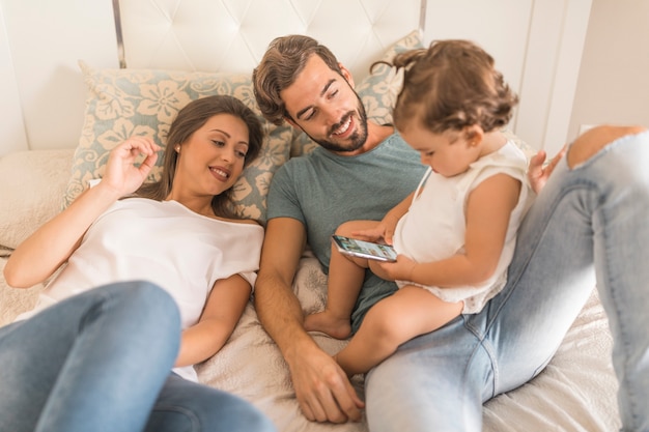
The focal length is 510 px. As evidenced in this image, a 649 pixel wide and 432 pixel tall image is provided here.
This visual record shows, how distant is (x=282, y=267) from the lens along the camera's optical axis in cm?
136

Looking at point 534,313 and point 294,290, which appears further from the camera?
point 294,290

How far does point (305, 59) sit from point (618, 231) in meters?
0.92

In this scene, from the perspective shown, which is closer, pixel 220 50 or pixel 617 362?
pixel 617 362

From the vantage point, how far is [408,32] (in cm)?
195

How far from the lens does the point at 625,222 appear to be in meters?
0.77

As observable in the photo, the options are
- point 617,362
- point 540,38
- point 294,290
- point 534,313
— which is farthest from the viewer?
point 540,38

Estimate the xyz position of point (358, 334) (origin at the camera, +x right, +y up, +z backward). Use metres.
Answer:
(0.07, -0.24, -1.04)

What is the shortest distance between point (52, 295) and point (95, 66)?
1.07 metres

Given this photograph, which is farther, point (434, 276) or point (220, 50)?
point (220, 50)

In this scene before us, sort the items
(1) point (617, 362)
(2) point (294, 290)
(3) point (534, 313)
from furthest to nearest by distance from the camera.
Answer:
(2) point (294, 290), (3) point (534, 313), (1) point (617, 362)

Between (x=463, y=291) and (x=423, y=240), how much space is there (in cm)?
13

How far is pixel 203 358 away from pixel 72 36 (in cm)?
138

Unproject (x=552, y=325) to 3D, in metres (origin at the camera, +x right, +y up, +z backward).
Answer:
(0.43, -0.21, -0.97)

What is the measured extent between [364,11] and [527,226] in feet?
4.13

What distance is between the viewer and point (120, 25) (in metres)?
1.84

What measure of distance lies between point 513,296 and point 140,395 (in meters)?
0.68

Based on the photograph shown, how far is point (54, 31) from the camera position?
6.02ft

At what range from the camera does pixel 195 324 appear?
1178 millimetres

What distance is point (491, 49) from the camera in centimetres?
208

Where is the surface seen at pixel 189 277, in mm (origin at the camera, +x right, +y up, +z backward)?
(-316, -143, -1191)

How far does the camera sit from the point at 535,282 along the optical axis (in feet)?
3.07

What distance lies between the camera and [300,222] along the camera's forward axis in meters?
1.46
